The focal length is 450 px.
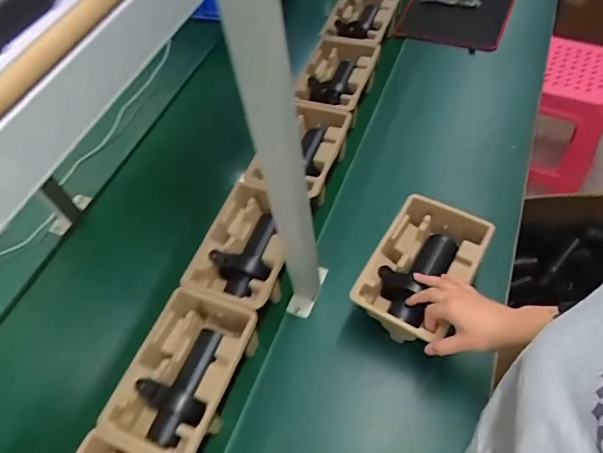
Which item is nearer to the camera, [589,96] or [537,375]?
[537,375]

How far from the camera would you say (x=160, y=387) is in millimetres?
646

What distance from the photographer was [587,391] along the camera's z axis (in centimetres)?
25.8

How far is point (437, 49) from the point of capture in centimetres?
106.3

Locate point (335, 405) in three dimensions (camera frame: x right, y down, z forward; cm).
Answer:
(6.1, 32.5, 81.4)

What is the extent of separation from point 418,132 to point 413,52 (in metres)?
0.194

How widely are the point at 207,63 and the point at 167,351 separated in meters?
0.567

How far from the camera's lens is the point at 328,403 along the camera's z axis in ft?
2.662

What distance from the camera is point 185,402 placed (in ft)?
2.092

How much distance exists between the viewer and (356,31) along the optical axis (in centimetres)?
103.1

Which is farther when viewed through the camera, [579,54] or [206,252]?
[579,54]

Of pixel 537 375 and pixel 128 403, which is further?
pixel 128 403

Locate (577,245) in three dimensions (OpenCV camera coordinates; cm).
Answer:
(74.9, 5.2, 121.6)

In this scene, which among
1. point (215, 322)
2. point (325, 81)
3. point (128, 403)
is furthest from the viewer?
point (325, 81)

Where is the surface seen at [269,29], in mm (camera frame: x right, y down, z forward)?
(-31, -192, 437)

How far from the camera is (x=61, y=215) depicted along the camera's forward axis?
2.986 ft

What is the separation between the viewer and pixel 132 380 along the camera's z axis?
0.647 meters

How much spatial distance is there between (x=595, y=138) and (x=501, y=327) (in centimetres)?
106.4

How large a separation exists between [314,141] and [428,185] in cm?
52.8

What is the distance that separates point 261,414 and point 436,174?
0.816 meters

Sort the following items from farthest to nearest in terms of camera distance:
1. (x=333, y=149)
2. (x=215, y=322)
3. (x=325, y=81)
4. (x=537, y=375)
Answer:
1. (x=325, y=81)
2. (x=333, y=149)
3. (x=215, y=322)
4. (x=537, y=375)

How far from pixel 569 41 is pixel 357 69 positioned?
81.6cm

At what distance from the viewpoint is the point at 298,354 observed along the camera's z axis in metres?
0.781
